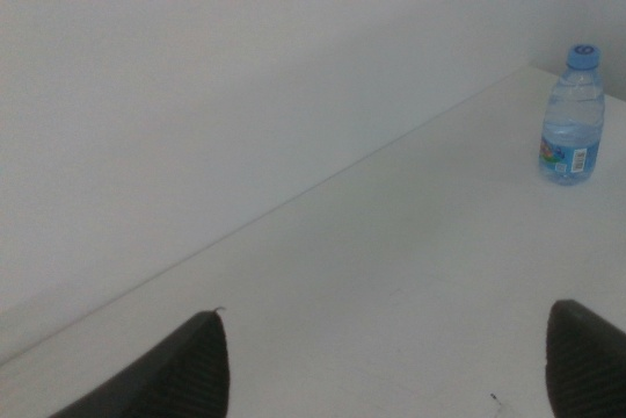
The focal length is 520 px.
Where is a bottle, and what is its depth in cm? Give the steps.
Position in the image: (573, 120)
Edge pixels: (561, 184), (589, 45)
Apparent size = sqrt((589 - 561)^2 + (184 - 45)^2) = 142 px
True size: about 16.0 cm
Depth = focal length * true size / apparent size = 520 * 16.0 / 142 = 58.6 cm
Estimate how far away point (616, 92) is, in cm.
90.7
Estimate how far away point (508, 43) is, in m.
0.777
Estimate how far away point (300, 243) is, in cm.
61.9
